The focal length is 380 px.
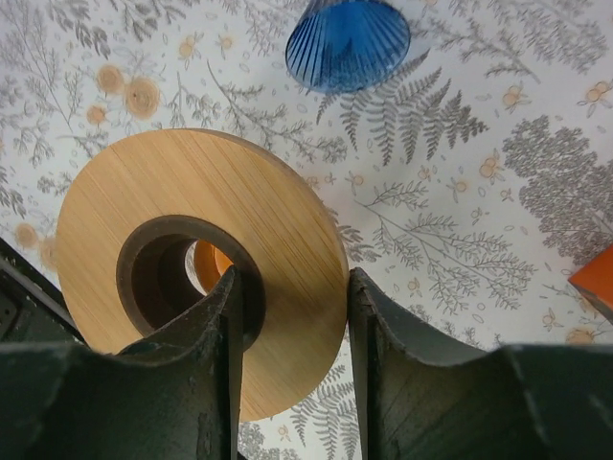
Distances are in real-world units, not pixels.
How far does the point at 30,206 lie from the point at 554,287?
1.754 ft

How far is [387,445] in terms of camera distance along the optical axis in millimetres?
79

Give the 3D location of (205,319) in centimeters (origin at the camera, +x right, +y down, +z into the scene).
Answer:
(-2.5, 2.2, 9.3)

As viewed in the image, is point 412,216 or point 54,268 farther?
point 54,268

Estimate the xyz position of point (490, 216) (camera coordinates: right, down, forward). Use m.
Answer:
(0.160, -0.013, 0.321)

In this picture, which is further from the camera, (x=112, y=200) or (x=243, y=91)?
(x=243, y=91)

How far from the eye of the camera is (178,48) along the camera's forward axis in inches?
14.10

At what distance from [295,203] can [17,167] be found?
0.433m

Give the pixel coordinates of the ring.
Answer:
(191, 221)

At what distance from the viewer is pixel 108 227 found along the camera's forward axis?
14.0 cm

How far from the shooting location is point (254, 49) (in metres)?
0.344

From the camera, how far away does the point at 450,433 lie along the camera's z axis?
4.9 cm

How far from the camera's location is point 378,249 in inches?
13.53

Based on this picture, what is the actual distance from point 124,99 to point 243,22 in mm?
142

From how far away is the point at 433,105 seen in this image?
31.9cm

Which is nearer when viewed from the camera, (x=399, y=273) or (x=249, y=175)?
(x=249, y=175)

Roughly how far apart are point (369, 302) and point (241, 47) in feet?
1.039

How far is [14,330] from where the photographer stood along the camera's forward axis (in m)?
0.436
